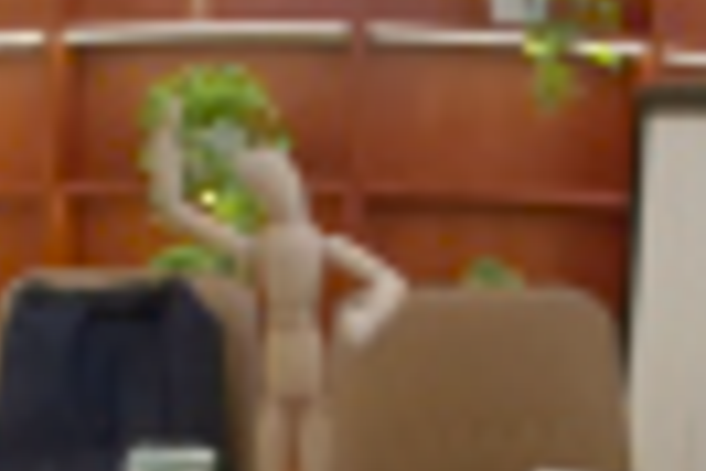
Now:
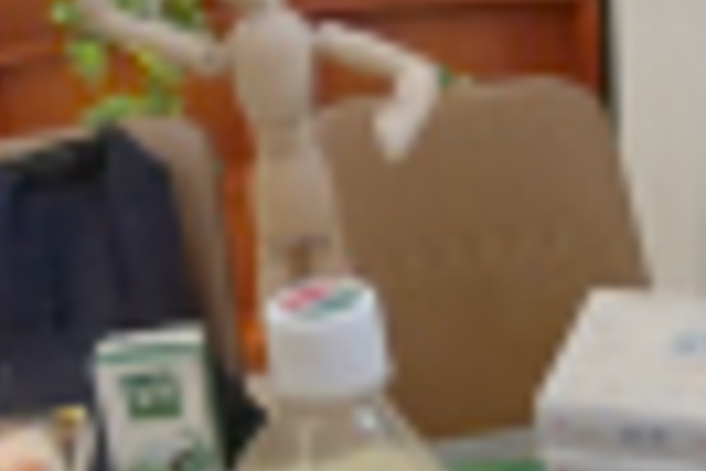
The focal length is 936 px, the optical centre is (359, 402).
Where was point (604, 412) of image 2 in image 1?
out of view
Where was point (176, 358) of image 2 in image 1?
out of view
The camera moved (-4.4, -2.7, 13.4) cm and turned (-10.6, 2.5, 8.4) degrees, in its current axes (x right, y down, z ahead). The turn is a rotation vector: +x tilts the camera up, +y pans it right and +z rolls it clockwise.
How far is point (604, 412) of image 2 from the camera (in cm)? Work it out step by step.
In image 1: out of view, so can't triangulate
Depth ≈ 47.0 cm
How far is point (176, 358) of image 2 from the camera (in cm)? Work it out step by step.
In image 1: out of view, so can't triangulate
Depth ≈ 44.4 cm
